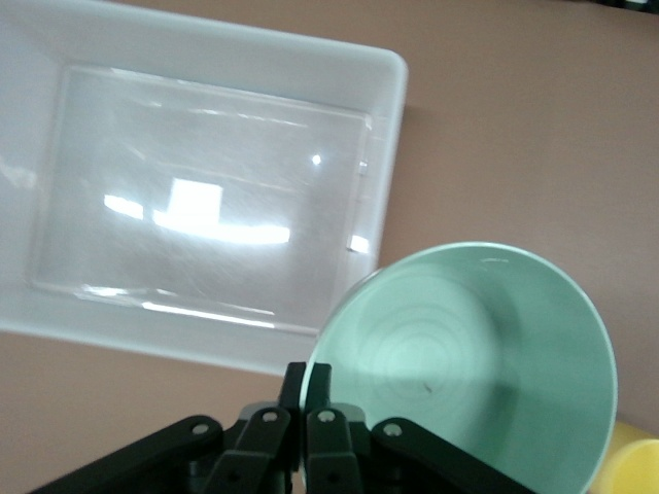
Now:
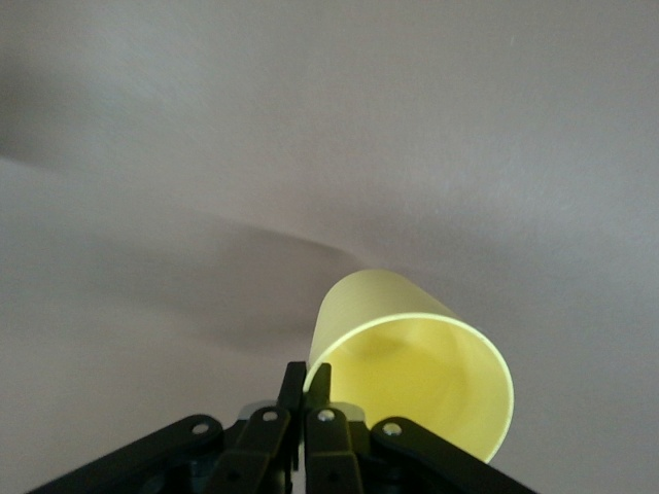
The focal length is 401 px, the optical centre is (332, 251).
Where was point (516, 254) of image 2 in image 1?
out of view
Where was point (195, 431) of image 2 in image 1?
on the gripper
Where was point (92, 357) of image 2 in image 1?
hidden
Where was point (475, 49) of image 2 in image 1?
[614, 258]
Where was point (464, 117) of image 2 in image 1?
[616, 295]
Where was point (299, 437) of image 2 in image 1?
on the gripper
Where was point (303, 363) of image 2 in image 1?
on the gripper
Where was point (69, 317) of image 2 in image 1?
hidden
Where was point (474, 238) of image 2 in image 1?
[639, 365]
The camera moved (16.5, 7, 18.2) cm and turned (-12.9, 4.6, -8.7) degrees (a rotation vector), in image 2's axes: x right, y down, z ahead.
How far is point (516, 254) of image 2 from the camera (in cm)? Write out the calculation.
Same point in image 1: out of view, so can't triangulate
Depth by eye ≈ 25.0 cm
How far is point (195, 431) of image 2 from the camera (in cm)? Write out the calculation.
Same point in image 1: it moves with the camera, so can't triangulate
Depth by eye ≈ 10.8 cm
